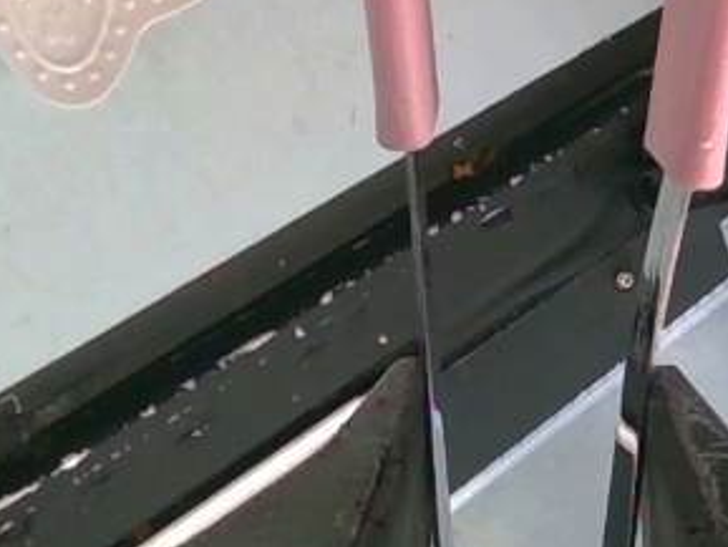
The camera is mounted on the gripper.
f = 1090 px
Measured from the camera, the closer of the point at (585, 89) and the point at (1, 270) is the point at (1, 270).
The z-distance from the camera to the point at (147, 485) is 43.8 centimetres.
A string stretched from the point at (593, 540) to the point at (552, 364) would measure 11.2 centimetres.
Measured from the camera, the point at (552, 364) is 51.4 centimetres away.
